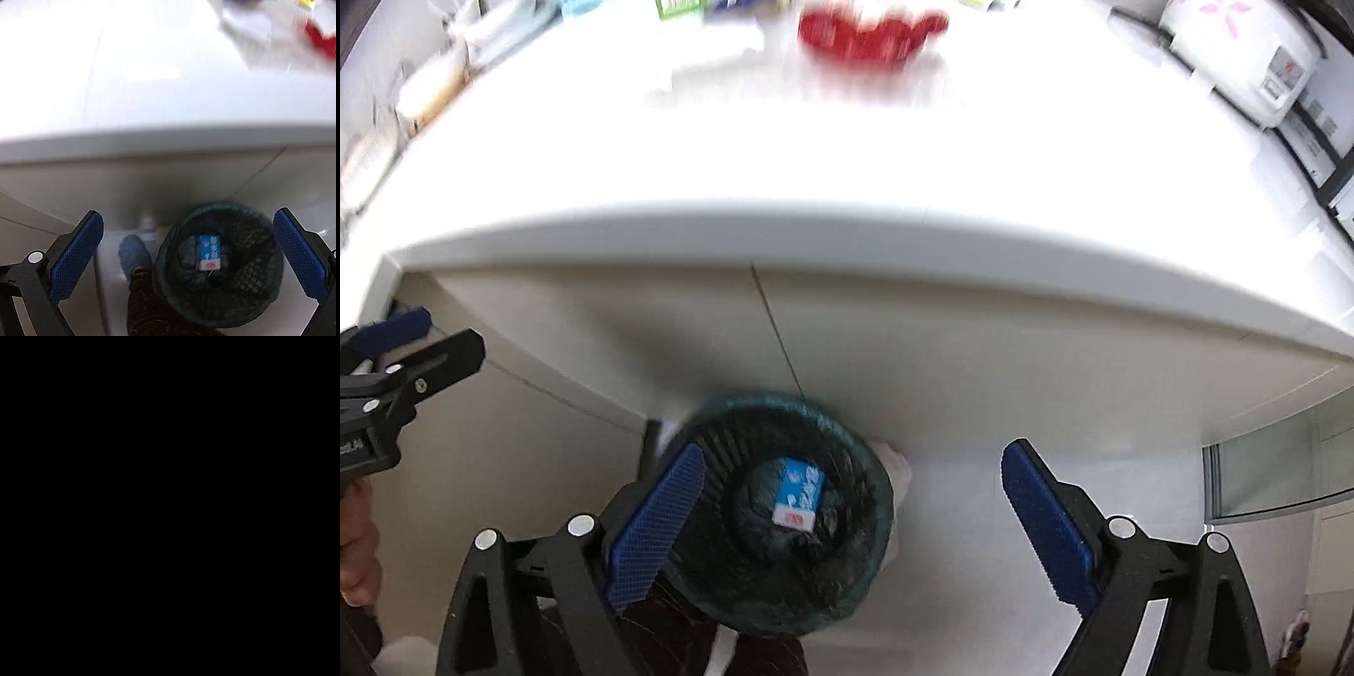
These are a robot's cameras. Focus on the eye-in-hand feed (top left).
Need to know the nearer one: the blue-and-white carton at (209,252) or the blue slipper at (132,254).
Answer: The blue-and-white carton is in front.
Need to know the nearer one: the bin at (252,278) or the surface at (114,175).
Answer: The surface at (114,175) is in front.
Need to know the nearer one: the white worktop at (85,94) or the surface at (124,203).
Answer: The white worktop at (85,94) is in front.
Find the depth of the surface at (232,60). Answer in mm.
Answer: Maybe 167 mm.
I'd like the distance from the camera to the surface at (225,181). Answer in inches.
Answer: I'd say 12.8 in.
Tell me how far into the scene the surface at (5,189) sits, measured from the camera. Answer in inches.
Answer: It's about 11.1 in away.
